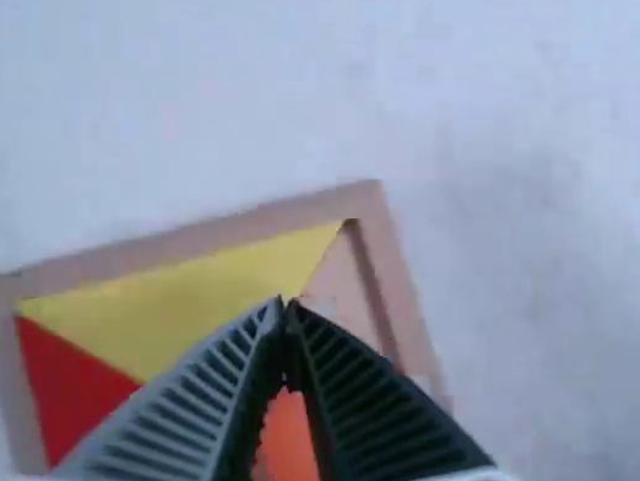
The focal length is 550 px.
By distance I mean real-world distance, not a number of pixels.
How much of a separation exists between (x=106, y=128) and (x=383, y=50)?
8.7cm

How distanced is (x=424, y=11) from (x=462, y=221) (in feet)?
0.213

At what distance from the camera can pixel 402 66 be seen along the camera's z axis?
166 mm

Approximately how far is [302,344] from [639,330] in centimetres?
10.7

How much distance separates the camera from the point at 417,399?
3.68 inches

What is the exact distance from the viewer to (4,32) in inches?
6.62

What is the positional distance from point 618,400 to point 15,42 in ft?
0.681

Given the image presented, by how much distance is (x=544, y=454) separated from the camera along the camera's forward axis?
160mm

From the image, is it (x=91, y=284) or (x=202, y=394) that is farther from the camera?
(x=91, y=284)

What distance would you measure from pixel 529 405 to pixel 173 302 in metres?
0.105

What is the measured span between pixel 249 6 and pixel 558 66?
0.095 metres

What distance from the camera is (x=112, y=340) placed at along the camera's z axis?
0.514 feet

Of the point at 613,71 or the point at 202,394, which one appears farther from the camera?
the point at 613,71

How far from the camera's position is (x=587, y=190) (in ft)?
0.535

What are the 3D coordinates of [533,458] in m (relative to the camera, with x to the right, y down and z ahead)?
(0.061, 0.061, 0.160)

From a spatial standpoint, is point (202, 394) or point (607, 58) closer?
point (202, 394)

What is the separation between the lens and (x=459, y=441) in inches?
3.35

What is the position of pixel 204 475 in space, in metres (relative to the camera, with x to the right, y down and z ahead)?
(-0.016, 0.033, 0.080)

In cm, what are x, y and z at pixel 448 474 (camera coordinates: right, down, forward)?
(1.8, 3.2, 7.8)

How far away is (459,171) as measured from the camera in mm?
164

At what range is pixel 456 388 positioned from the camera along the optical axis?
6.35 inches
